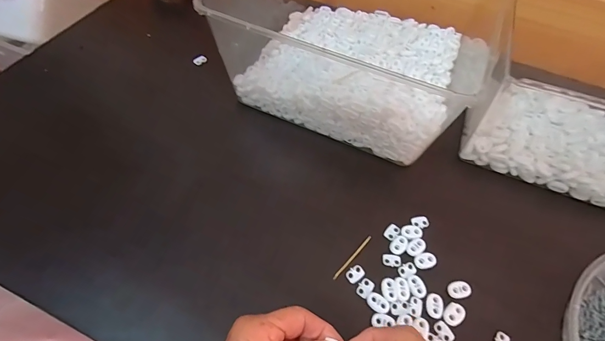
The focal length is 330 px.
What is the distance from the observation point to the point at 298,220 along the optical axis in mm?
374

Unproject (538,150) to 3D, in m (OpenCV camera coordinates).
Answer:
(0.287, -0.024, 0.404)

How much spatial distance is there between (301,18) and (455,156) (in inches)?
12.52

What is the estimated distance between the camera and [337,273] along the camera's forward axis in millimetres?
342

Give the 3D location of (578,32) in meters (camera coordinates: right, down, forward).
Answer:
(0.425, -0.213, 0.512)

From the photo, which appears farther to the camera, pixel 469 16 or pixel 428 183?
pixel 469 16

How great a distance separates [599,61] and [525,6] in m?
0.15

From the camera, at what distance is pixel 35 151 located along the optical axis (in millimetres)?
339

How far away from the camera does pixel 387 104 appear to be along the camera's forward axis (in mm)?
354

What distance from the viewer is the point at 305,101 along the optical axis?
39.7cm

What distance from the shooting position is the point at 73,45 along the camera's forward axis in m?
0.51

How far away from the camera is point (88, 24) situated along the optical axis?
21.35 inches

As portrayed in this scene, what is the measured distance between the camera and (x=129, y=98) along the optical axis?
1.526 feet

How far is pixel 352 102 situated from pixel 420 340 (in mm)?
232

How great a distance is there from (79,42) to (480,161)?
59.9 centimetres

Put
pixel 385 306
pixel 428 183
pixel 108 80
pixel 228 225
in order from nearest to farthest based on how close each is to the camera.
1. pixel 385 306
2. pixel 228 225
3. pixel 428 183
4. pixel 108 80

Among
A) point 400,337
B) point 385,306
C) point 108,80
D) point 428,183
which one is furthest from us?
point 108,80

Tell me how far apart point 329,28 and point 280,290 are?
0.38 meters

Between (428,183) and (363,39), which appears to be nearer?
(428,183)

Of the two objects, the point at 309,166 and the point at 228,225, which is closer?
the point at 228,225

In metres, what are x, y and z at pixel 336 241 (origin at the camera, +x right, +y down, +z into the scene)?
(0.037, 0.077, 0.360)

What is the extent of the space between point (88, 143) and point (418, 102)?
1.289 ft

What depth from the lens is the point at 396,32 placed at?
1.646 feet
